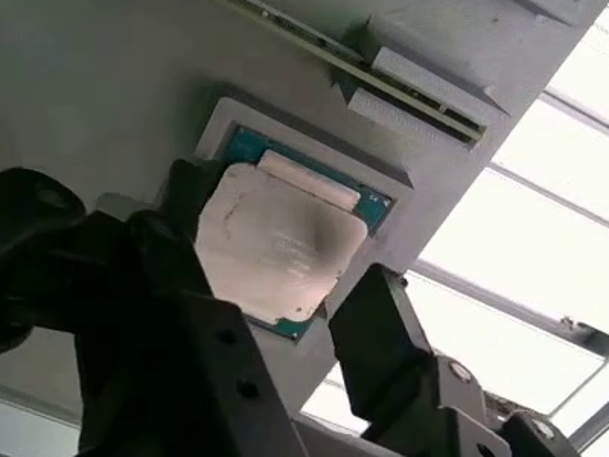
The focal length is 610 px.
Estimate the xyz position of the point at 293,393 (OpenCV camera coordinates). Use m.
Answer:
(-0.004, 0.059, 0.212)

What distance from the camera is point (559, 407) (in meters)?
0.230

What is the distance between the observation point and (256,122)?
0.506 feet

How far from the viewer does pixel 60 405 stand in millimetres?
218

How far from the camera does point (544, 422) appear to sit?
4.80 inches

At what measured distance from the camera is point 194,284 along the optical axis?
0.105 meters

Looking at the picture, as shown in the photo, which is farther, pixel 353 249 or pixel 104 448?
pixel 353 249

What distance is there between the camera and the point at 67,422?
0.225 metres

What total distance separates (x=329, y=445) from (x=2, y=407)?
0.181 metres

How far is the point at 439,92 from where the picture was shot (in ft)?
0.466

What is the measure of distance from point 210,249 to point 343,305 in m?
0.040

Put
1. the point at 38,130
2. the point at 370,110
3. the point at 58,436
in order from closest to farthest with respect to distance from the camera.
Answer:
the point at 370,110 < the point at 38,130 < the point at 58,436

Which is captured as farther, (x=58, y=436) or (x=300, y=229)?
(x=58, y=436)

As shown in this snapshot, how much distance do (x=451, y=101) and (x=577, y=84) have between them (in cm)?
5.2

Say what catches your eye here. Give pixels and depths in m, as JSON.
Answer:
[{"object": "cpu", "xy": [273, 236], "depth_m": 0.165}]

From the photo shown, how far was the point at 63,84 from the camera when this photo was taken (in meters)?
0.157

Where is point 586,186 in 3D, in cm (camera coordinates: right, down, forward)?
(8.3, -1.2, 18.8)

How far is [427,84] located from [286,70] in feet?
0.124
